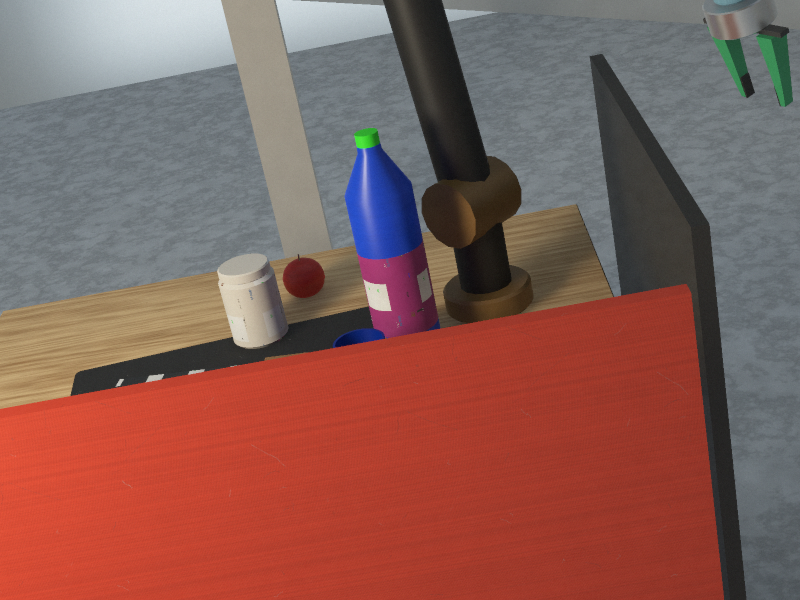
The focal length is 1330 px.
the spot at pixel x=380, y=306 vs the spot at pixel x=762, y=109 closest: the spot at pixel x=380, y=306
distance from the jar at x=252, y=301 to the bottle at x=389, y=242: 0.9 ft
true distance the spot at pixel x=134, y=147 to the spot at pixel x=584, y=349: 14.1 ft
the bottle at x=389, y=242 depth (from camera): 5.5 ft
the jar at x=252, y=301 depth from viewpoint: 6.1 ft
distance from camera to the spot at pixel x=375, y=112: 16.8 ft
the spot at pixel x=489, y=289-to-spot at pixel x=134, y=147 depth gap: 11.5 ft
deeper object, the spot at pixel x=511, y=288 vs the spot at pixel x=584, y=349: the spot at pixel x=511, y=288
